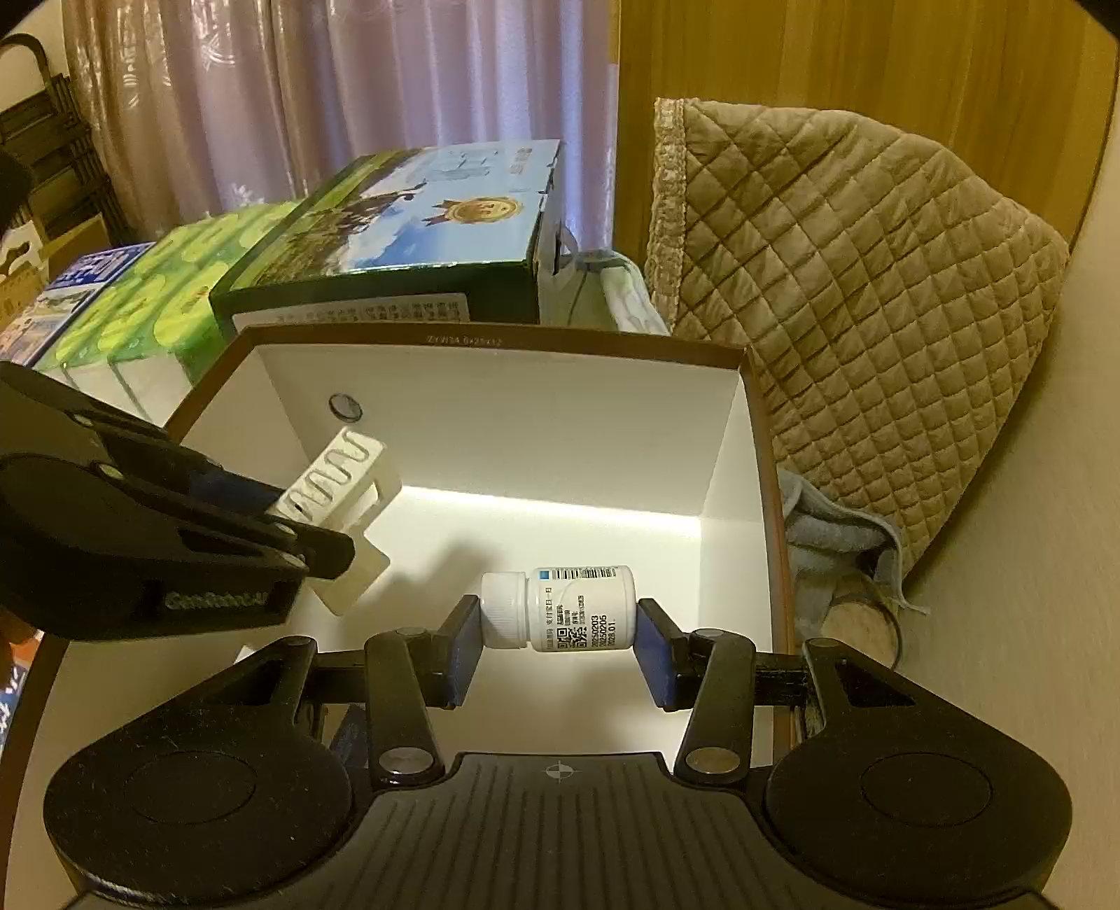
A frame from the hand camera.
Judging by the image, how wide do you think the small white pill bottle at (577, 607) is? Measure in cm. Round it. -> ~2cm.
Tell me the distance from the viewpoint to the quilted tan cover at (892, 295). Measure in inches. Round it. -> ~14in.
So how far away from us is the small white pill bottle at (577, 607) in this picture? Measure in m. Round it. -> ~0.13m.
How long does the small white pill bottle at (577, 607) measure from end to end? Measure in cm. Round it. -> ~4cm.
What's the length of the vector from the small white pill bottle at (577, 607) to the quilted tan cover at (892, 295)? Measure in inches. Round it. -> ~16in.
